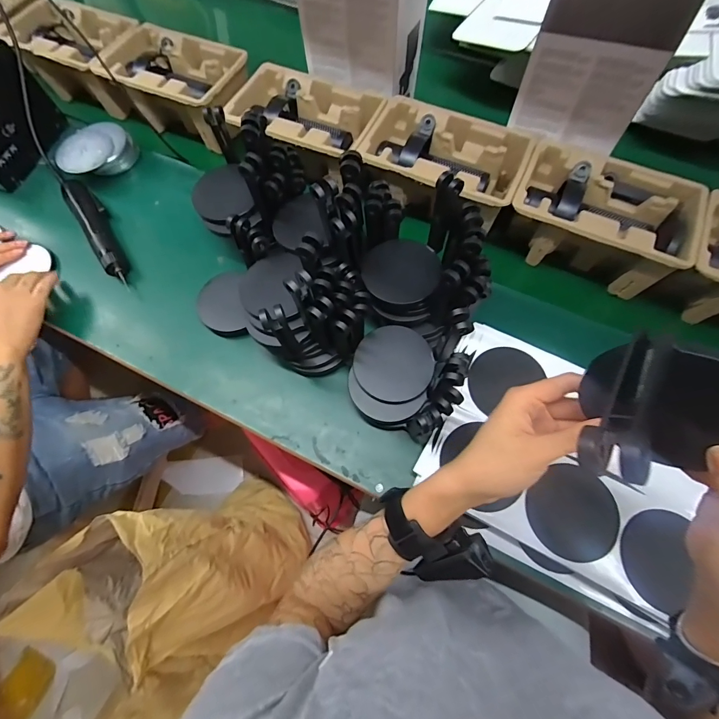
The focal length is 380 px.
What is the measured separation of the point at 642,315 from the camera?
0.54 metres

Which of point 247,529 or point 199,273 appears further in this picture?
point 247,529

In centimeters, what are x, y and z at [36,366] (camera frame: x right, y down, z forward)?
(-64.1, 1.2, 75.0)

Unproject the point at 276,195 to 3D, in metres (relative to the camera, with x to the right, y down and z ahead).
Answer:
(-0.110, -0.217, 0.493)

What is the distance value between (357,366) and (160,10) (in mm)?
1221

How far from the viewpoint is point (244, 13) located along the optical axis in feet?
3.13

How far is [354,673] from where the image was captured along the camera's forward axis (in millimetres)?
246

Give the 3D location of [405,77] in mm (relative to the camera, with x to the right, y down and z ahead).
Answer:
(77, -469, 614)

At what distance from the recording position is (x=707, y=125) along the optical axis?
0.60 m

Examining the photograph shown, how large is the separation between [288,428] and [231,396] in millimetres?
94

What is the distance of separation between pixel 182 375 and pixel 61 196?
1.233ft

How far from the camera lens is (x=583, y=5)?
0.43 m

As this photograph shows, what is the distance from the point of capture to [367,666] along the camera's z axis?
0.25m

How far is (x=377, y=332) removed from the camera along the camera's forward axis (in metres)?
0.49

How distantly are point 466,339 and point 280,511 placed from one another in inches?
31.56

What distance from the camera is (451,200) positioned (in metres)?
0.40

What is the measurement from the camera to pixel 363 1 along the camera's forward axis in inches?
19.57

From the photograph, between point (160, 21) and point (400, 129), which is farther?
point (160, 21)

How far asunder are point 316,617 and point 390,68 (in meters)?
0.70

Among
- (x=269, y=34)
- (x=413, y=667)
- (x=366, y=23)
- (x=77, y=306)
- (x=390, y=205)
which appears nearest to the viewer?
(x=413, y=667)

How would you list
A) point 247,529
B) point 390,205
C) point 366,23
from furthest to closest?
point 247,529, point 366,23, point 390,205

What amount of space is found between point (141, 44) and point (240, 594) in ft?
3.41

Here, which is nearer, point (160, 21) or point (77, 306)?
point (77, 306)
